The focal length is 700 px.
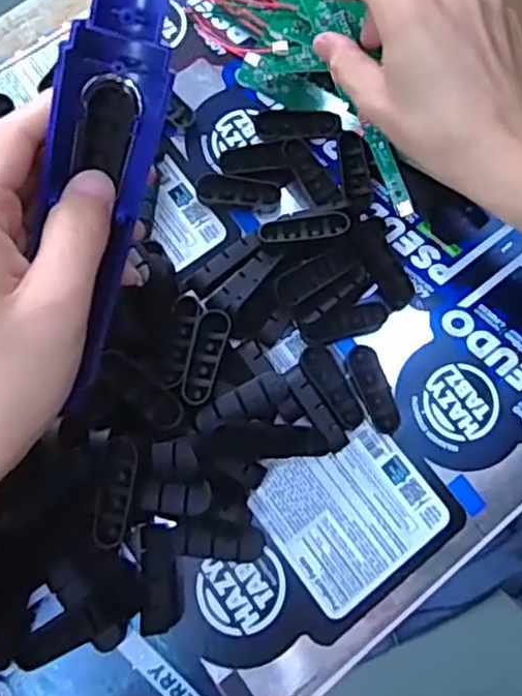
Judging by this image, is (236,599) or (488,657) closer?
(236,599)

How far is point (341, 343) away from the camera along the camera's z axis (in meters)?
0.38

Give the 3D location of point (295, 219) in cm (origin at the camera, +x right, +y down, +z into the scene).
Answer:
(1.9, -7.0, 37.4)

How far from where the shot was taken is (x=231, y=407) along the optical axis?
0.35 metres

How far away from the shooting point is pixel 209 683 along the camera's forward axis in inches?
13.88

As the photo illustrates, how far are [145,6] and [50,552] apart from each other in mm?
249

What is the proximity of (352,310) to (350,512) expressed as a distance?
0.10 m

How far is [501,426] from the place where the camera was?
37.2 cm

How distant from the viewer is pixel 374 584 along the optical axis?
0.36 metres

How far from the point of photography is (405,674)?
18.92 inches

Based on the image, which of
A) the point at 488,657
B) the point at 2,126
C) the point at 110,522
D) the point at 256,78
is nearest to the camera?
the point at 2,126

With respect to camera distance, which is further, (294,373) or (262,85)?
(262,85)

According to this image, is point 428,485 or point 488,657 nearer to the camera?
point 428,485

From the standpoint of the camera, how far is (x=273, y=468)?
1.216 feet

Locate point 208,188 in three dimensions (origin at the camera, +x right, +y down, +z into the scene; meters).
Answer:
(-0.029, -0.090, 0.389)

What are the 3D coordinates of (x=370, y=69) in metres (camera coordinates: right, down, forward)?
(0.054, -0.138, 0.332)

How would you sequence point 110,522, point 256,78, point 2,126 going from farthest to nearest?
point 256,78 > point 110,522 > point 2,126

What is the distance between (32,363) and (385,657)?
14.02 inches

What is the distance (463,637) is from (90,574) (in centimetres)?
27.5

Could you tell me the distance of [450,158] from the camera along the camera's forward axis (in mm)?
309

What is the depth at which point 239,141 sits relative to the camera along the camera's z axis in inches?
15.83

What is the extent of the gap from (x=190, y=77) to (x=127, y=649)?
1.021ft
